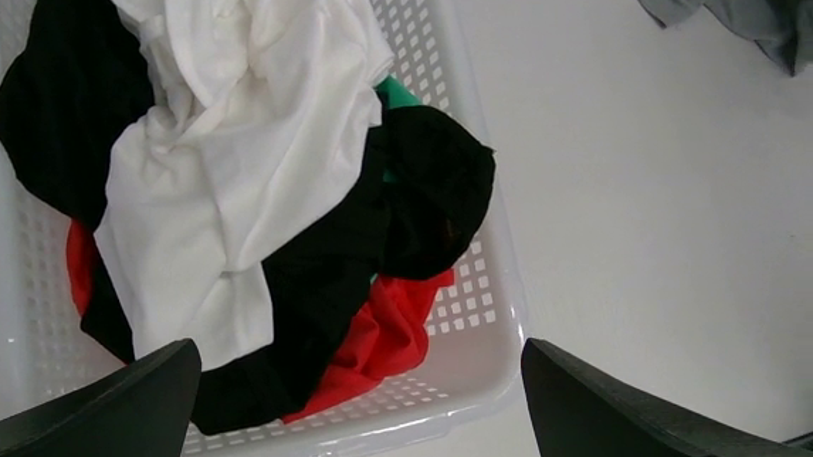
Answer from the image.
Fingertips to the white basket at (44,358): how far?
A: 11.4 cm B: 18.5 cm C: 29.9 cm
B
